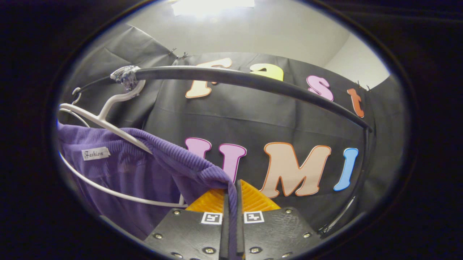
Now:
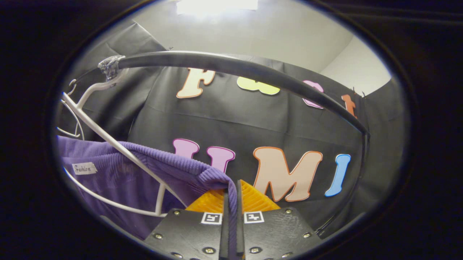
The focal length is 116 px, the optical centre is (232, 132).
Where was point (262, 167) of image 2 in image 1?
[273, 162]
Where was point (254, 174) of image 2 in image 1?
[266, 169]
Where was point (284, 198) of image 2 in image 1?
[294, 192]
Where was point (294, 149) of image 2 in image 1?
[303, 144]
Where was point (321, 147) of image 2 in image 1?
[329, 141]
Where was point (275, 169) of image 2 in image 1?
[286, 164]
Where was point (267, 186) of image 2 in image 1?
[278, 180]
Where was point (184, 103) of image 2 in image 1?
[194, 103]
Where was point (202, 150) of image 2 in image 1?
[214, 148]
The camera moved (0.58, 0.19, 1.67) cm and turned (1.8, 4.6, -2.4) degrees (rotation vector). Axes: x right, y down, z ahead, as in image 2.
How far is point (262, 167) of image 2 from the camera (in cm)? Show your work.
Same point in image 1: (273, 162)
Lens distortion: too large to triangulate
Depth: about 43.3 cm
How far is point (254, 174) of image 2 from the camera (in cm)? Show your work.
Same point in image 1: (266, 169)
Lens distortion: too large to triangulate
Depth: about 42.8 cm
